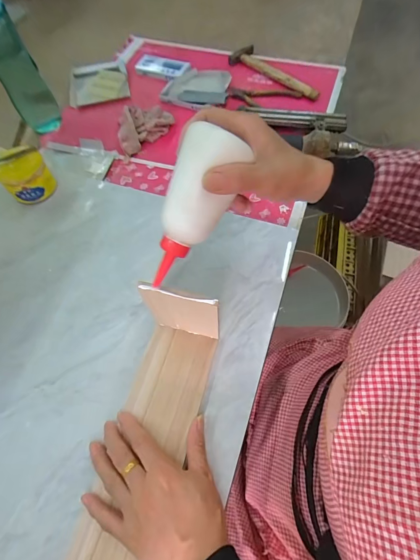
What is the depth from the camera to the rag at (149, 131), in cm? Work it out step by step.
Opposite edges: (118, 123), (174, 123)
Actual span across the view ≈ 11.6 cm
Span in the image = 174 - 118 = 56 px
Focal length ≈ 300 px
Distance from the camera = focal length * actual span / span in the image = 300 * 11.6 / 56 = 62.1 cm
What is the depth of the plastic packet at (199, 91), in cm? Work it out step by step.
Opposite edges: (161, 92), (227, 95)
Actual span across the view ≈ 15.0 cm
Span in the image = sqrt((227 - 161)^2 + (95 - 92)^2) = 66 px
Distance from the camera = focal length * actual span / span in the image = 300 * 15.0 / 66 = 68.2 cm
